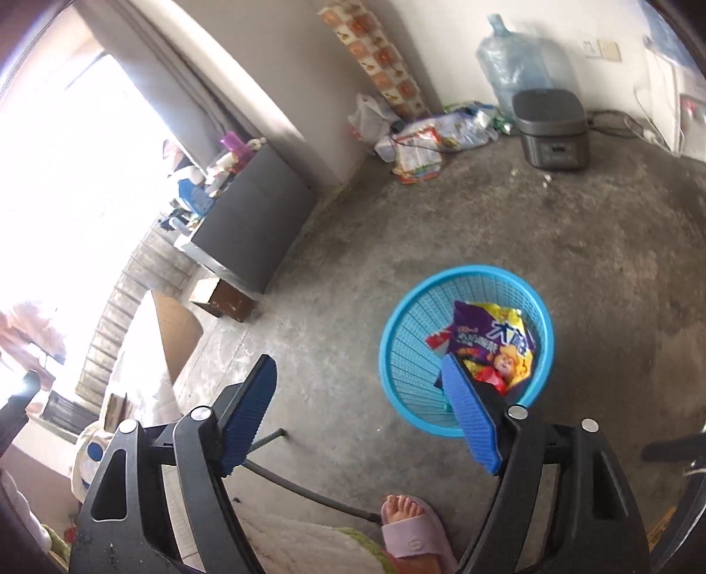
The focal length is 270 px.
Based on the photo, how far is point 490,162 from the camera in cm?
79.5

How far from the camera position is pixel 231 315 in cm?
108.2

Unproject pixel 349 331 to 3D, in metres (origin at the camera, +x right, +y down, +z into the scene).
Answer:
(-0.035, 0.112, 0.759)

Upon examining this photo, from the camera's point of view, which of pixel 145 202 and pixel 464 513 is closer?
pixel 464 513

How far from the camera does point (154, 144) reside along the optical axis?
4.918 ft

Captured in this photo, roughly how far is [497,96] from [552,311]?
88.0 centimetres

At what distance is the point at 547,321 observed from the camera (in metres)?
0.288

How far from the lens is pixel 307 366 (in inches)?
30.47

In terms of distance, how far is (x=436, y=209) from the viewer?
32.40 inches

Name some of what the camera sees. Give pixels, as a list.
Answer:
- slipper [411, 530]

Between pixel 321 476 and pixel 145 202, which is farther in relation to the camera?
pixel 145 202

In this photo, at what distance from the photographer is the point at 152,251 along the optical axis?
177.2 cm

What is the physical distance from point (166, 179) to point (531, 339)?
1755mm

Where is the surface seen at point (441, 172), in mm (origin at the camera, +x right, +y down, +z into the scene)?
(295, -437, 907)

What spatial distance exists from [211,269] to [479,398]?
1.310m

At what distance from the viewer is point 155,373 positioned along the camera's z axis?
0.829 ft

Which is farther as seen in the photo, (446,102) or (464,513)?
(446,102)

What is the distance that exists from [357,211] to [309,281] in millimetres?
341
